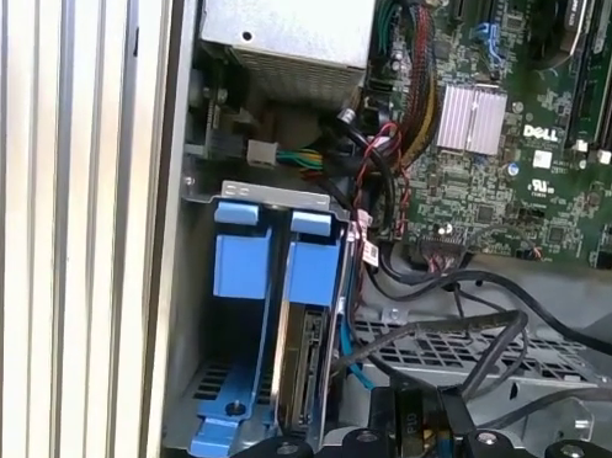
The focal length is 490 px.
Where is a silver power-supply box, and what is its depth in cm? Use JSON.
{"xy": [292, 17], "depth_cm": 18.2}
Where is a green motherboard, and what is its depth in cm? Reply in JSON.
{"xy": [573, 190], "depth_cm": 36.8}
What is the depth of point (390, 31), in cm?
31.0
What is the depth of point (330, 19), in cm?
18.4
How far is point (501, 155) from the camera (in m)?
0.355
